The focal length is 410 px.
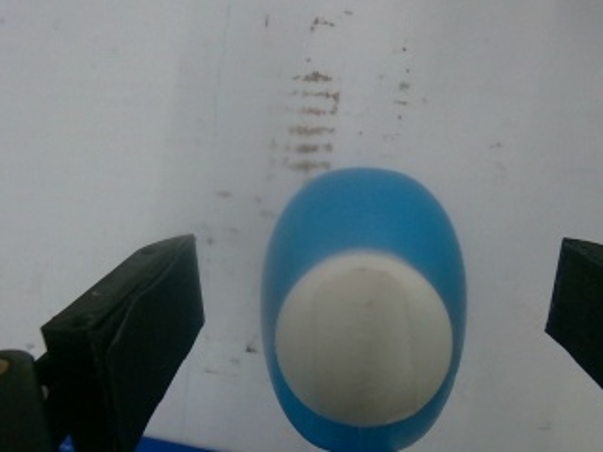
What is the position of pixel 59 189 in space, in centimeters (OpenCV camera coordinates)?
(-16.2, -2.5, 28.7)

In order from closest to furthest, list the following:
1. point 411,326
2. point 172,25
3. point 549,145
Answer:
point 411,326 → point 549,145 → point 172,25

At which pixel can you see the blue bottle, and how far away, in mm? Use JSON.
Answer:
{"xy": [364, 311], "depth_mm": 67}

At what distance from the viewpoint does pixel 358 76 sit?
10.01 inches

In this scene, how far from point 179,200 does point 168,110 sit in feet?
0.194

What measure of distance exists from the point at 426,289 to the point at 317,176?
0.195m

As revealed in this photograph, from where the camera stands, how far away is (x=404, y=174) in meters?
0.253

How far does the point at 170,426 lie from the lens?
0.933 ft

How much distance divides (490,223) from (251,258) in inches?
6.07

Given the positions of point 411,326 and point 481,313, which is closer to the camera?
point 411,326

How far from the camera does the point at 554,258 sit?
9.59 inches

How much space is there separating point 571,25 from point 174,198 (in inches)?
10.68

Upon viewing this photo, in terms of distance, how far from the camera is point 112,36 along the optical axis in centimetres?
27.6

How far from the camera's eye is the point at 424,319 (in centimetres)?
6.9

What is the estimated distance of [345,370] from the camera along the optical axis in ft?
0.233

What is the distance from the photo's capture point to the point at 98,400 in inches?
2.56

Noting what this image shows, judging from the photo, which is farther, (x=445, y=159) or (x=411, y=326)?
(x=445, y=159)

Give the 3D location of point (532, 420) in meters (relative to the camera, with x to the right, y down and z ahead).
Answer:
(0.149, 0.126, 0.250)
